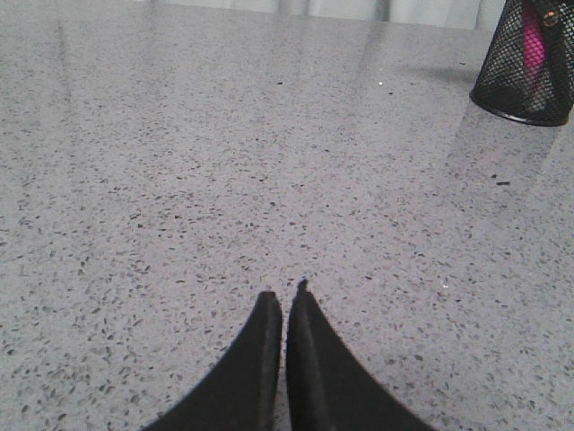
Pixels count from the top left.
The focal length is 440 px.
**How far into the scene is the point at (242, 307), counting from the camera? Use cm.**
It's 17.4 cm away.

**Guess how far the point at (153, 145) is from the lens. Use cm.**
The point at (153, 145) sits about 26.7 cm away.

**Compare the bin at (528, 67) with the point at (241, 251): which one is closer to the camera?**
The point at (241, 251) is nearer the lens.

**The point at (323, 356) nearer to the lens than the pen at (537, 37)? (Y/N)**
Y

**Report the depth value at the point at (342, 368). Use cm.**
Depth: 7.8 cm.

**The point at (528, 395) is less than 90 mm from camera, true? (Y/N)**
N

